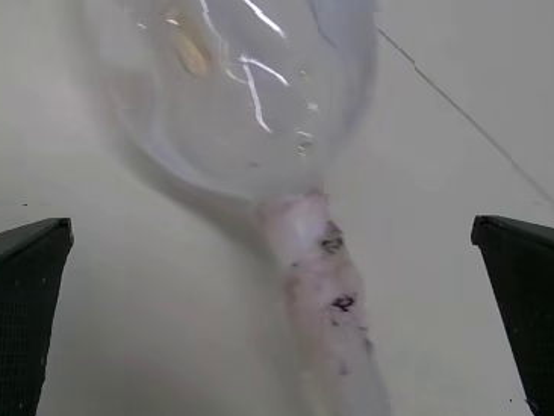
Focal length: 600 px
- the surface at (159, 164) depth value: 7 inches
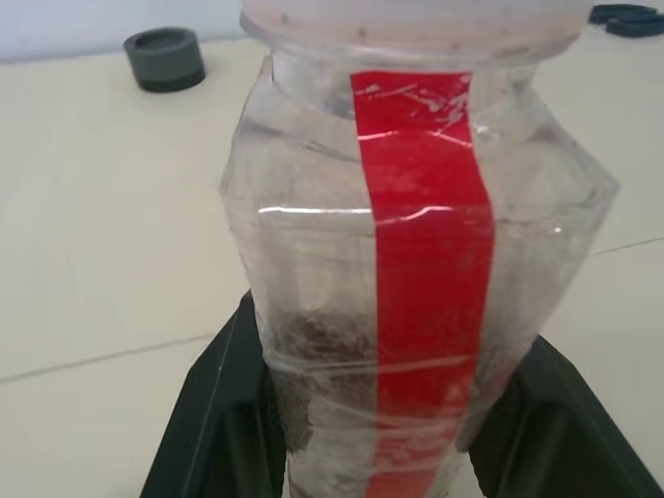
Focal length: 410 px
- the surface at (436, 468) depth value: 3 inches
